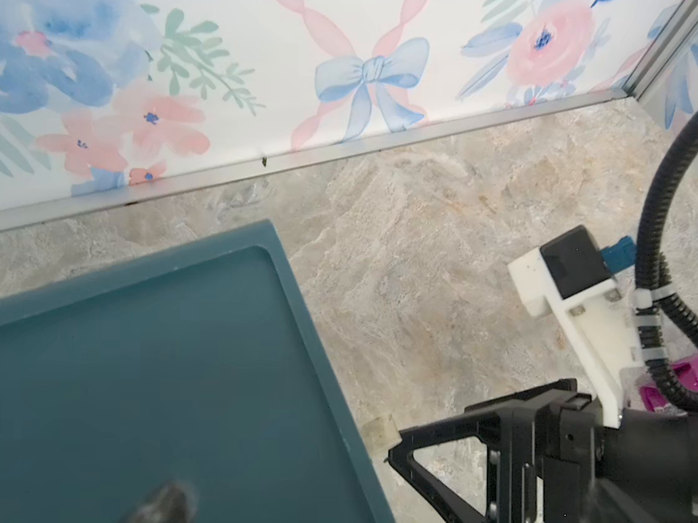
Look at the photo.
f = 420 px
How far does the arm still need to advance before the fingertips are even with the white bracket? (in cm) 11.1 cm
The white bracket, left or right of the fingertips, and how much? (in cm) 10.1 cm right
